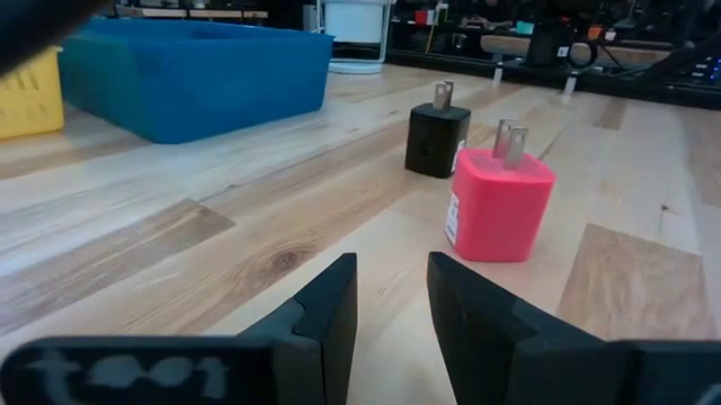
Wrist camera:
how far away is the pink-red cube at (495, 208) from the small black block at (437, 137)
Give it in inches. 3.4 in
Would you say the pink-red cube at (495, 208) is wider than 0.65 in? Yep
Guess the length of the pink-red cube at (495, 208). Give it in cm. 5.9 cm
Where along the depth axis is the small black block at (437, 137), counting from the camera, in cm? 22.2 cm
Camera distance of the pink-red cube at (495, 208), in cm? 14.9 cm
